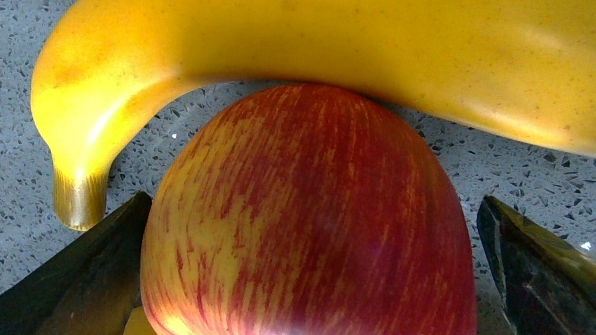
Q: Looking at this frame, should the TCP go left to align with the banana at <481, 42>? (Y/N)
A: N
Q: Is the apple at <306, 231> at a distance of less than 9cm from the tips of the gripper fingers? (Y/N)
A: Y
